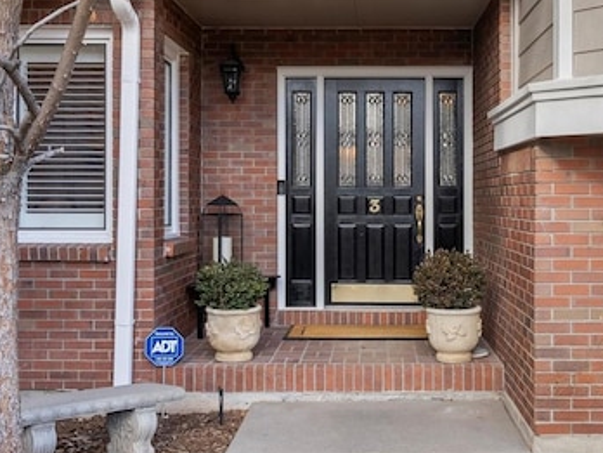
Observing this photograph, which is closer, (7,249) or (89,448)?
(7,249)

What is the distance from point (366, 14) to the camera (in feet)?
17.7

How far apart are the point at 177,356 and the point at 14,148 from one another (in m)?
2.12

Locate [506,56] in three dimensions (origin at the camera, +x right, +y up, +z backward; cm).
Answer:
(144, 119, -455)

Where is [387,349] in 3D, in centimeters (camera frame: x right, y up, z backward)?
(67, -94, -519)

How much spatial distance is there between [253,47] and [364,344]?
8.98 feet

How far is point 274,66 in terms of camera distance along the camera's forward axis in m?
5.96

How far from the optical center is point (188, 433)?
444 cm

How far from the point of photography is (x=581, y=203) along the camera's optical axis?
361 centimetres

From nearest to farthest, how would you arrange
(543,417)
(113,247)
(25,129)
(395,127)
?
1. (25,129)
2. (543,417)
3. (113,247)
4. (395,127)

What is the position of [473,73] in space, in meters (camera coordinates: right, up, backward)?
(1.50, 1.33, -5.69)

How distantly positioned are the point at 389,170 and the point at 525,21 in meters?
2.04

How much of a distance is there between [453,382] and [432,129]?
2300 mm

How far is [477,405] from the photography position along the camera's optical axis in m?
4.54

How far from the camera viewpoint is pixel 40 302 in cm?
491

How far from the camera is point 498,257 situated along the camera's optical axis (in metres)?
4.72

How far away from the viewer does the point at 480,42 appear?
5384mm

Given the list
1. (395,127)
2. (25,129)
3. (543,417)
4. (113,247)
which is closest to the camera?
(25,129)

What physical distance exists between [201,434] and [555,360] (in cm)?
222

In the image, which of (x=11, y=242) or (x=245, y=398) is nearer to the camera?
(x=11, y=242)

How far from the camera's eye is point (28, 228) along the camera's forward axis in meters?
5.06

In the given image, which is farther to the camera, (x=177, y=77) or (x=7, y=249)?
(x=177, y=77)

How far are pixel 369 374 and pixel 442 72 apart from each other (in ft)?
8.97
